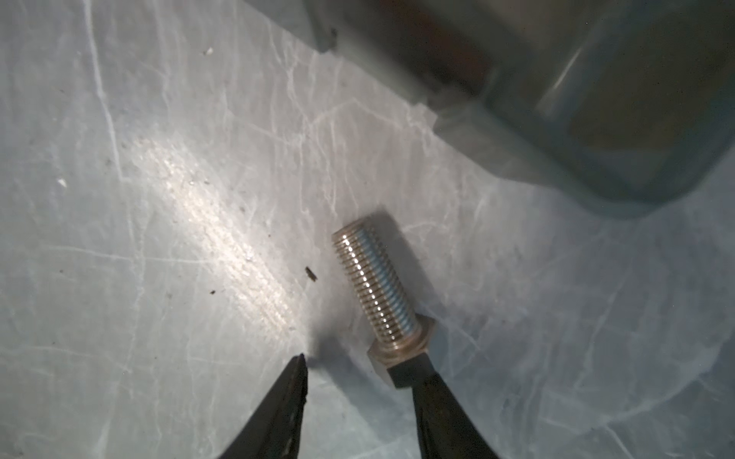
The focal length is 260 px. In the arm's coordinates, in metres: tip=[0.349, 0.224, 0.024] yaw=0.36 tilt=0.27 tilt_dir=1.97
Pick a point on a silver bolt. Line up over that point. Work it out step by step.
Silver bolt: pixel (378, 286)
Going straight down, the gripper lands at: (356, 350)
Error right in the image ≈ 0.007 m
Error up in the image ≈ 0.034 m
Image right, in the arm's axes = (cos(yaw), sin(yaw)) = (cos(0.36), sin(0.36)) = (0.936, 0.352)
Image up, in the arm's axes = (-sin(yaw), cos(yaw)) = (-0.352, 0.936)
Move = error right * image right + error up * image up = 0.007 * (0.936, 0.352) + 0.034 * (-0.352, 0.936) = (-0.005, 0.034) m
Target = tip + move = (0.349, 0.224) + (-0.005, 0.034) = (0.344, 0.258) m
Distance to move = sqrt((-0.005)^2 + 0.034^2) = 0.034 m
Lined up already (within 0.02 m)? 0.034 >= 0.02, so no
